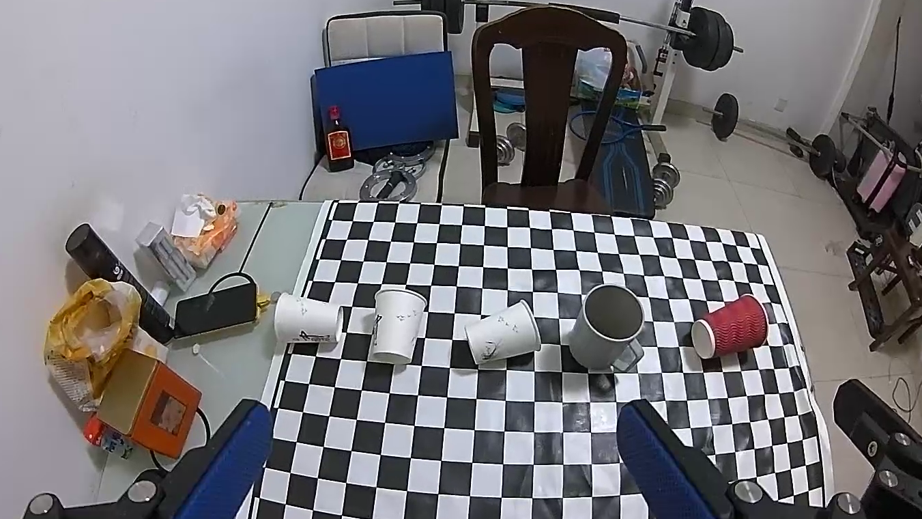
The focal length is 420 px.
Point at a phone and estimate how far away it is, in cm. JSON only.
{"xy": [224, 307], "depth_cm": 60.0}
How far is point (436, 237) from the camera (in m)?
0.690
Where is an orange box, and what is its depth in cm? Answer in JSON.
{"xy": [149, 403], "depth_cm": 42.1}
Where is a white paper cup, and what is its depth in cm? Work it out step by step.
Position in the image: (398, 307)
Edges: (392, 363), (402, 288)
Size in pixels = sqrt((402 - 392)^2 + (363 - 288)^2) = 76 px
Real size ≈ 10.0 cm
Depth = focal length * real size / size in pixels = 420 * 10.0 / 76 = 55.3 cm
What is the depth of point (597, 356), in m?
0.508
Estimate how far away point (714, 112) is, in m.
2.043
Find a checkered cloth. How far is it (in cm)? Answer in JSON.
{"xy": [437, 502], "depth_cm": 45.4}
